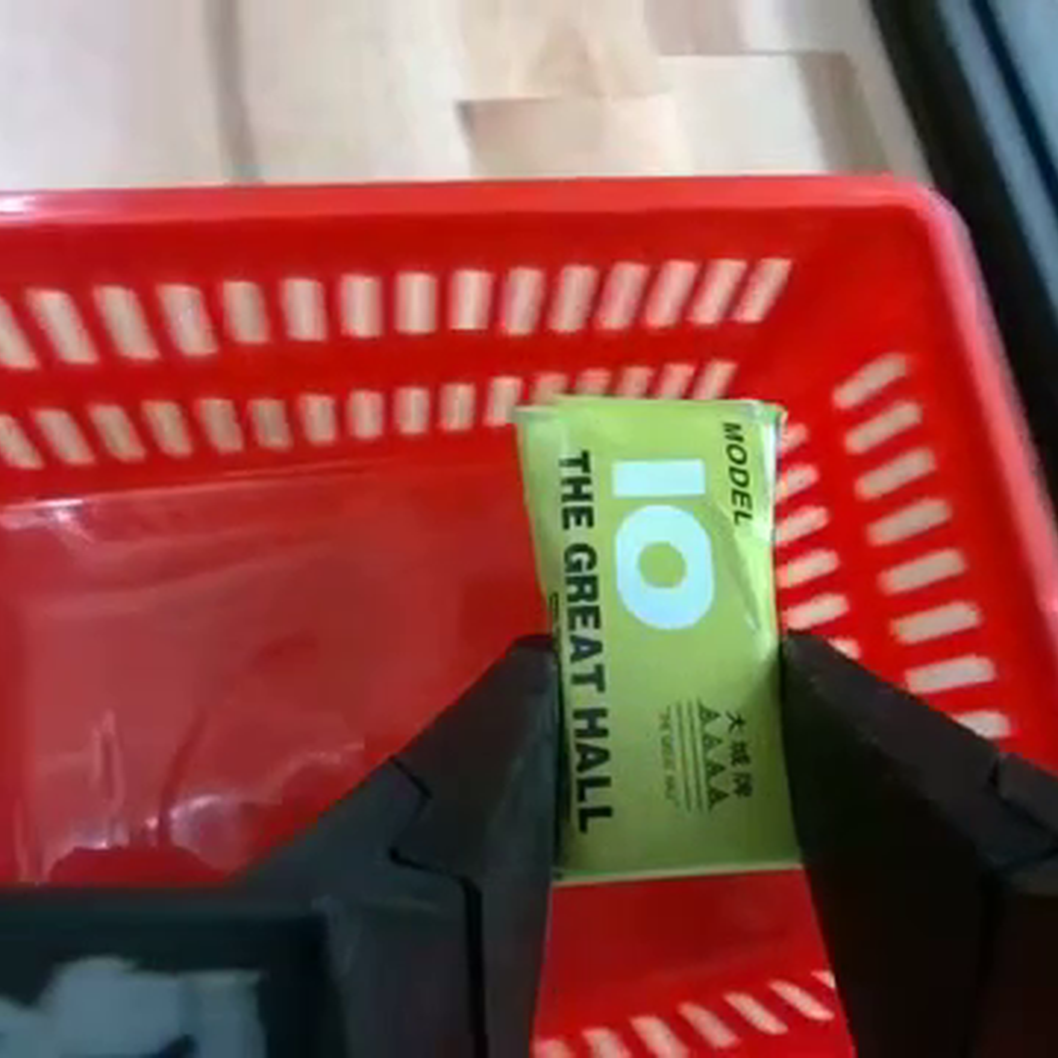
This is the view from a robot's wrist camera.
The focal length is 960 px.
Query: Left or right: which way does the red basket seen at (13,636) travel to reach the yellow-green stapler seen at (659,636) in this shot?
Result: right
Query: Would a 0.036 meters gap between the fingers be too small for the yellow-green stapler seen at (659,636)? Reply YES or NO.
Result: NO
